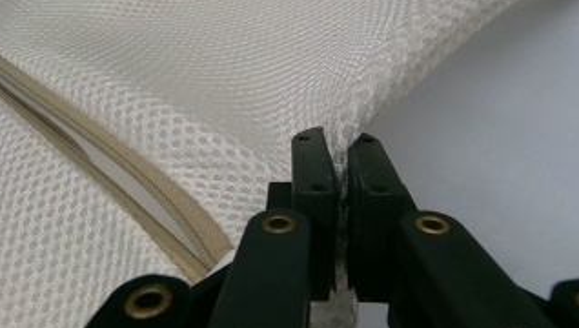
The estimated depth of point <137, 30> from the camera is 20.0 cm.
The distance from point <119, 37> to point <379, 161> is 16.3 cm.
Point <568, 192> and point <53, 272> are 17.6 cm apart.
